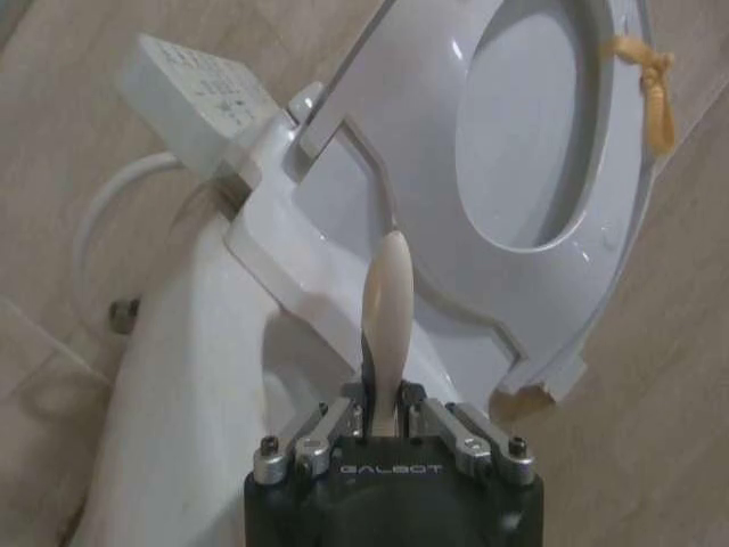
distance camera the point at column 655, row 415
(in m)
0.634 m.
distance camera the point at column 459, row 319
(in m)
0.485 m.
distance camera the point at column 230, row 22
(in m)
0.590 m.
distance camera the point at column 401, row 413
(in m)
0.175 m.
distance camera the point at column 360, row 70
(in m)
0.381 m.
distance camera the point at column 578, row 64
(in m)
0.521 m.
